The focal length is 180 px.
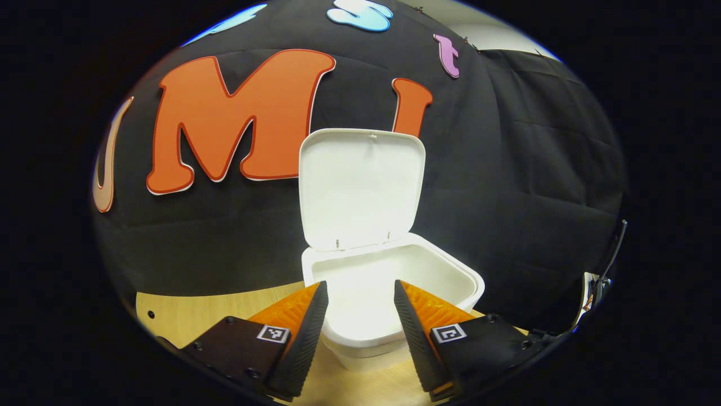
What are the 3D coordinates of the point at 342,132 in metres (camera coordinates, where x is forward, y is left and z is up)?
(0.195, 0.021, 0.099)

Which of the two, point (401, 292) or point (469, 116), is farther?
point (469, 116)

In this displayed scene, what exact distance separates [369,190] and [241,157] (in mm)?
233

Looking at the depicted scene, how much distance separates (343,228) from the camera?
0.833ft

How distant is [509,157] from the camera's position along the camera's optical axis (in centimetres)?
42.6

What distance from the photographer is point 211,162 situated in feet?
0.742

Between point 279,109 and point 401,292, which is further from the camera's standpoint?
point 279,109

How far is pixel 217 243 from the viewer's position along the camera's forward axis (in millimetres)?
291

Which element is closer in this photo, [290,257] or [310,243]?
[310,243]

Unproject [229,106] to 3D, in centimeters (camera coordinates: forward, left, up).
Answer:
(19.5, 21.6, 18.8)

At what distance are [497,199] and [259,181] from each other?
2.198 ft

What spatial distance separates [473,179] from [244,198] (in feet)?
2.187

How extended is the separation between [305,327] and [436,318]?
0.070 m

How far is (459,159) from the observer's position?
0.546 m

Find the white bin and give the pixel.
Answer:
(450, 281)

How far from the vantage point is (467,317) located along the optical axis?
0.068 metres

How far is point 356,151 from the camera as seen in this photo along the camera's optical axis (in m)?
0.212

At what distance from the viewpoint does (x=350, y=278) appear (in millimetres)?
291
